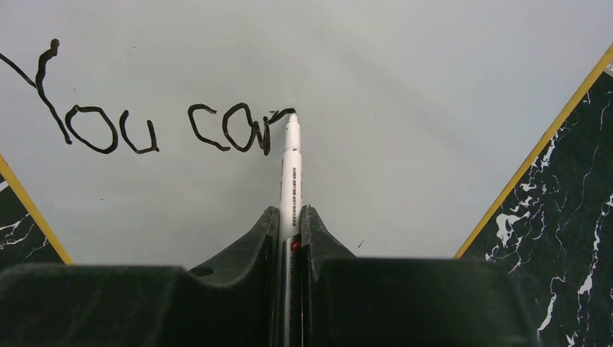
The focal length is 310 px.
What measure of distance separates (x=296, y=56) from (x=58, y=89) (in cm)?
12.4

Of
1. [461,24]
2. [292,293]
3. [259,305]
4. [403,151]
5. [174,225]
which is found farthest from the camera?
[174,225]

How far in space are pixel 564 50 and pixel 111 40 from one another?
9.15 inches

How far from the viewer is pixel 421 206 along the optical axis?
0.239 meters

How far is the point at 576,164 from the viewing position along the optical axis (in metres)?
0.411

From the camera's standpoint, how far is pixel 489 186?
0.233 m

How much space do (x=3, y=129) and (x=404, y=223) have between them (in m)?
0.265

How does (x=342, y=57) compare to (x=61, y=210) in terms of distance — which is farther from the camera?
(x=61, y=210)

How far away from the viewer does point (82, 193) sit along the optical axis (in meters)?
0.206

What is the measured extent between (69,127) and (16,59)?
0.038 metres

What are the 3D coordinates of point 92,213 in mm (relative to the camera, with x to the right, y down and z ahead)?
(-151, 26, 218)

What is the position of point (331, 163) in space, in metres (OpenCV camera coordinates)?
(0.016, -0.009, 0.204)

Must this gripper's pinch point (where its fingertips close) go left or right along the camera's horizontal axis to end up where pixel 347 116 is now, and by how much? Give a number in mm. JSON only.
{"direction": "right", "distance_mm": 31}

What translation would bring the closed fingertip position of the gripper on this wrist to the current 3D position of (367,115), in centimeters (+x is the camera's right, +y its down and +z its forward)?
(4.3, -5.4, 3.4)

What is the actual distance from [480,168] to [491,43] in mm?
90

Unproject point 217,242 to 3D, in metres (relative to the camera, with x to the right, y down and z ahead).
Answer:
(-0.070, 0.052, 0.247)

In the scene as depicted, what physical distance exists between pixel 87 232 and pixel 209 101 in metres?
0.150

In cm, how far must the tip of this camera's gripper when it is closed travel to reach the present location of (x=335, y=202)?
8.2

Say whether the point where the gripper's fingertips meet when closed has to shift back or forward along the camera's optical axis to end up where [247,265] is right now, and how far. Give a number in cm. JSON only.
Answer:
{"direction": "back", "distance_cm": 6.9}

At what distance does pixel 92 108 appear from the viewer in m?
0.168

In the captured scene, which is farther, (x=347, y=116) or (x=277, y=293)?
(x=347, y=116)

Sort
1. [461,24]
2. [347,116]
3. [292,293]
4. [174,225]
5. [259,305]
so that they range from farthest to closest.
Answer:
1. [174,225]
2. [347,116]
3. [461,24]
4. [292,293]
5. [259,305]

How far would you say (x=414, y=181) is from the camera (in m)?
0.221

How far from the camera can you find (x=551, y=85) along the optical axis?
181mm

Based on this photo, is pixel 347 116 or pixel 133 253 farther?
pixel 133 253

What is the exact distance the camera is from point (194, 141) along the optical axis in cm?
18.6

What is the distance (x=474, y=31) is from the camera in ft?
0.513
